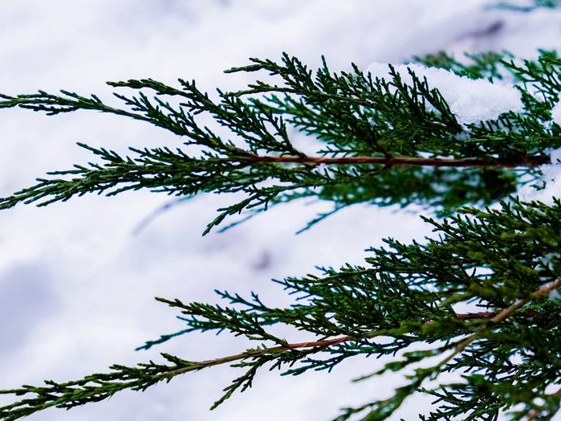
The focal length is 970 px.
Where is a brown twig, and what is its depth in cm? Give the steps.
Pixel: (398, 161)
Edge pixels: (232, 159), (549, 161)
Span in the image = √((549 - 232)² + (161 - 159)²) = 317 px
Real span ≈ 12.8 cm
Distance = focal length × real span / span in the image = 970 × 12.8 / 317 = 39.2 cm
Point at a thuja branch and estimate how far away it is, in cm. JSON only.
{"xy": [264, 137], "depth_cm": 36.5}
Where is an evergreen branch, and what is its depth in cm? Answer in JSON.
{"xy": [93, 392], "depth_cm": 32.6}
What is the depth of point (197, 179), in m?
0.358
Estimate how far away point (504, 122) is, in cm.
40.6
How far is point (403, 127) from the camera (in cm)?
38.1
